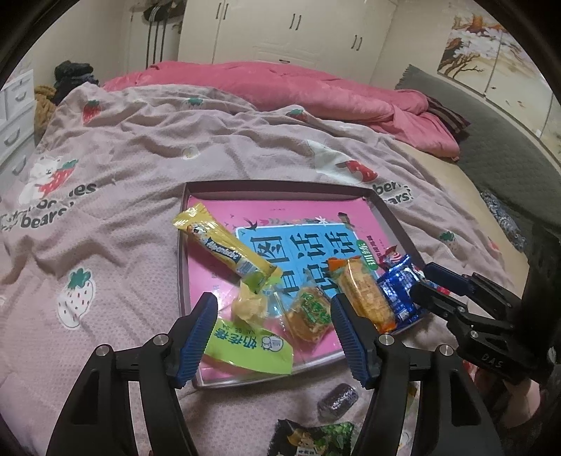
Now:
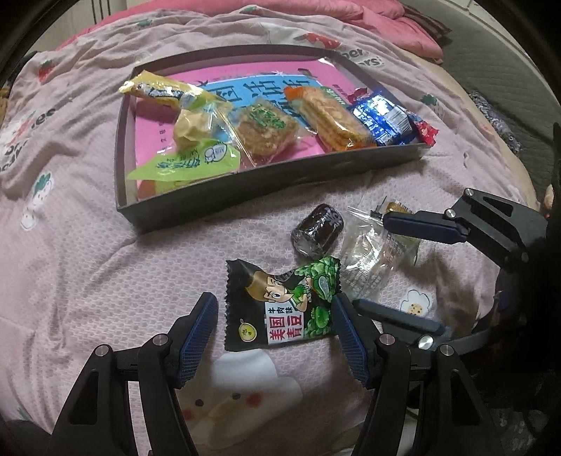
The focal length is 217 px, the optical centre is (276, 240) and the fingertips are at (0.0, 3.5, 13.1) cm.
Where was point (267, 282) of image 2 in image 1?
[302, 435]
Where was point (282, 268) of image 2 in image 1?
[308, 423]
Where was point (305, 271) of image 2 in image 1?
[329, 430]
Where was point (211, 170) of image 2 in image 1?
[268, 360]
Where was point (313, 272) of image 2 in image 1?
[334, 431]
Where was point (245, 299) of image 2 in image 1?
[283, 445]
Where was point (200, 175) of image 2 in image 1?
[259, 364]
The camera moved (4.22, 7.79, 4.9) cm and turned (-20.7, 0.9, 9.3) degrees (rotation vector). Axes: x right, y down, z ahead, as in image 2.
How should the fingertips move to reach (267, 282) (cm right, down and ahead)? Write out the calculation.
Match in image 1: (302, 435)
Lens distortion: too large to triangulate
Depth by eye ≈ 11.3 cm
Right of the camera = (x - centre x) · depth / focal length = (267 - 276) · 11.3 / 217 = -0.5 cm
Down from the camera = (y - centre y) · depth / focal length = (282 - 240) · 11.3 / 217 = 2.2 cm
From the fingertips = (right, down, depth) - fingertips = (-0.5, 2.2, 11.3) - (0.0, 3.5, 13.1) = (-0.5, -1.3, -1.8) cm
Between the fingers? maybe
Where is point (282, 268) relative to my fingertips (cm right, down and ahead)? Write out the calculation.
Match in image 1: (308, 423)
Lens distortion: too large to triangulate
Depth by eye ≈ 13.5 cm
Right of the camera = (x - centre x) · depth / focal length = (282 - 276) · 13.5 / 217 = 0.4 cm
Down from the camera = (y - centre y) · depth / focal length = (268 - 240) · 13.5 / 217 = 1.7 cm
From the fingertips = (right, down, depth) - fingertips = (0.4, 1.7, 13.5) - (0.0, 3.5, 13.1) = (0.4, -1.8, 0.4) cm
Between the fingers? maybe
